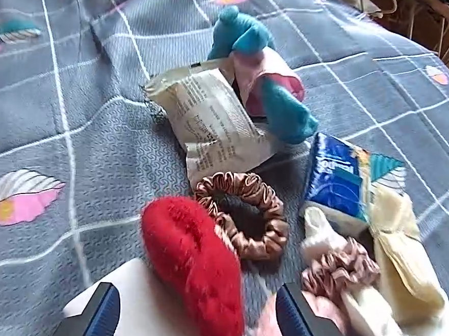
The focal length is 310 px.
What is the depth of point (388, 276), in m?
0.179
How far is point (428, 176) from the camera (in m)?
0.267
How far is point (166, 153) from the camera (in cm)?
25.2
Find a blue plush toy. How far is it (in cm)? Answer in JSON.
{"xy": [267, 81], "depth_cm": 22.8}
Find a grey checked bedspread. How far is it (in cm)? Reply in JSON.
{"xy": [44, 104], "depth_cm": 27.2}
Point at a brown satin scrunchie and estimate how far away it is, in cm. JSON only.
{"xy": [247, 187], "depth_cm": 21.1}
